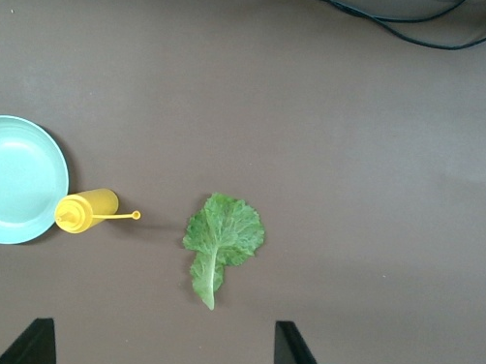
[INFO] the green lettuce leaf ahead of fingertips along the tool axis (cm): 41.2
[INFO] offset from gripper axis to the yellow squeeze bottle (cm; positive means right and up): (-12.1, 0.5)
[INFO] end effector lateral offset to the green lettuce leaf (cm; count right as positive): 6.5
